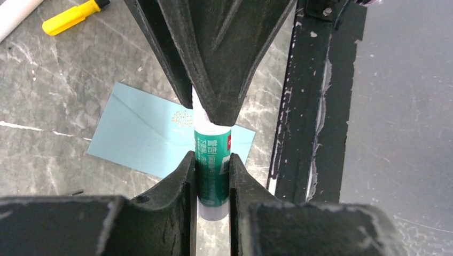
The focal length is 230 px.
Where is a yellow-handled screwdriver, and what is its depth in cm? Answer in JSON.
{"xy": [70, 18], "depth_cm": 32.5}
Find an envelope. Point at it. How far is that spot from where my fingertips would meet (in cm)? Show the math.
Where the fingertips would meet: at (216, 156), depth ~ 14.9 cm
Envelope: at (143, 138), depth ~ 33.4 cm
Forward = object depth - fingertip depth = 33.4 - 14.9 = 18.5 cm
Right of the fingertips ~ -11.3 cm
Down from the fingertips ~ -0.4 cm
Straight-line distance = sqrt(forward**2 + right**2 + down**2) = sqrt(18.5**2 + (-11.3)**2 + (-0.4)**2) = 21.7 cm
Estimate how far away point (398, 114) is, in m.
0.396
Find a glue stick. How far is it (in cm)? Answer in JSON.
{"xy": [212, 135], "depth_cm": 11.0}
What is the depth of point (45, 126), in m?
0.320
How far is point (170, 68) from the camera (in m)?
0.106
